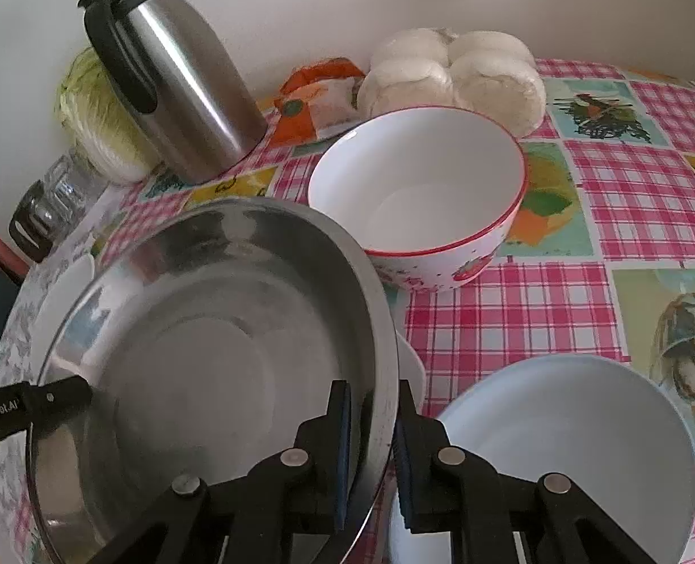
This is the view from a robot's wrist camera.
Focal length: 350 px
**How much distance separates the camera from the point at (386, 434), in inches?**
Depth: 4 in.

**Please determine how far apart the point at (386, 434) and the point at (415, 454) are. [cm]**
My estimate is 2 cm.

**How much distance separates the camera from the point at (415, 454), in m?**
I'd say 0.08 m.

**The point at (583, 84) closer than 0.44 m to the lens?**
Yep

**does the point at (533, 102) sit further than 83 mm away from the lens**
Yep

